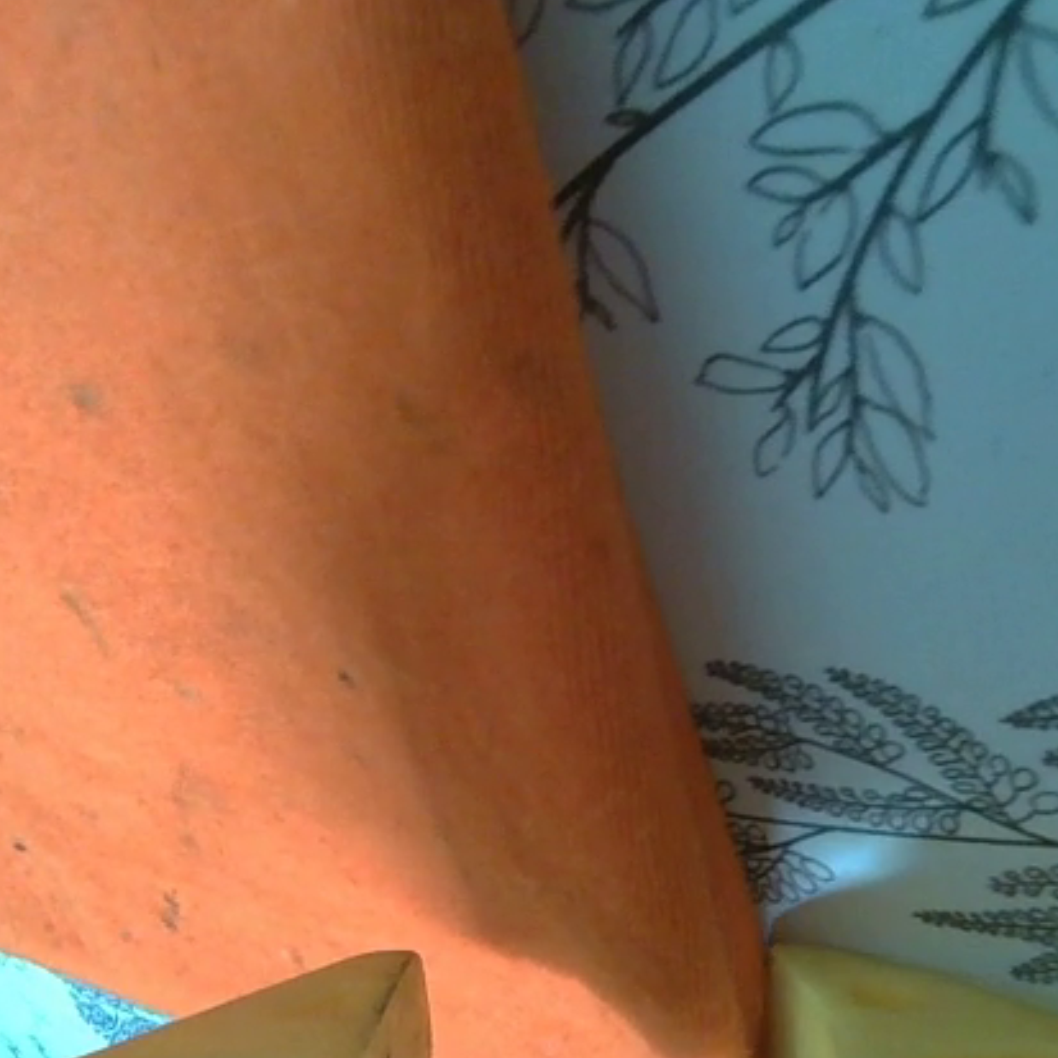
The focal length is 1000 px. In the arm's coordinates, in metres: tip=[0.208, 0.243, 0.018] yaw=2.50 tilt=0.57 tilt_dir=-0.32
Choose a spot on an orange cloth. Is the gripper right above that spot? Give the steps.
Orange cloth: at (211, 636)
Spot straight below the gripper: (601, 986)
Gap right in the image ≈ -0.043 m
Gap up in the image ≈ 0.025 m
Image right, in the arm's axes = (cos(yaw), sin(yaw)) = (cos(2.50), sin(2.50)) = (-0.801, 0.598)
Image up, in the arm's axes = (-sin(yaw), cos(yaw)) = (-0.598, -0.801)
Move = gap right × image right + gap up × image up = -0.043 × (-0.801, 0.598) + 0.025 × (-0.598, -0.801) = (0.019, -0.046) m
Goal = tip + move = (0.208, 0.243) + (0.019, -0.046) = (0.227, 0.197) m
Length of the move = √(0.019² + (-0.046)²) = 0.050 m
Lined up (within 0.02 m)? 0.050 ≥ 0.02, so no
